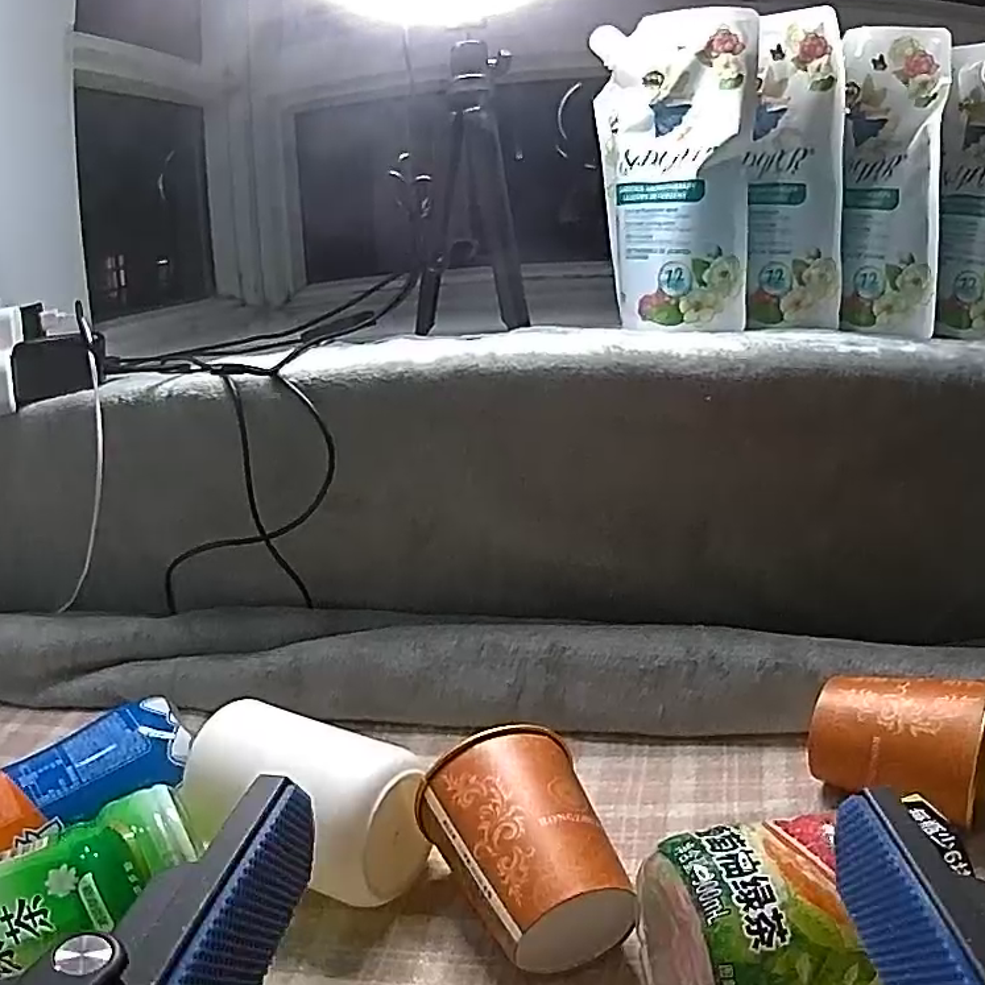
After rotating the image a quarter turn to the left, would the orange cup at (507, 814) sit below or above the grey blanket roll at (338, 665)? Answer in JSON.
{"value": "above"}
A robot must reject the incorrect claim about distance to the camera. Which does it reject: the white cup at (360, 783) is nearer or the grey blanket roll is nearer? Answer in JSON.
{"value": "the grey blanket roll is nearer"}
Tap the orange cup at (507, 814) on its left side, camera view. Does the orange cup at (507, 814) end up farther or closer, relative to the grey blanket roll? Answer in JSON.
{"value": "farther"}
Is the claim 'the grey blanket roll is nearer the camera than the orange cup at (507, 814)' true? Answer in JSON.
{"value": "no"}
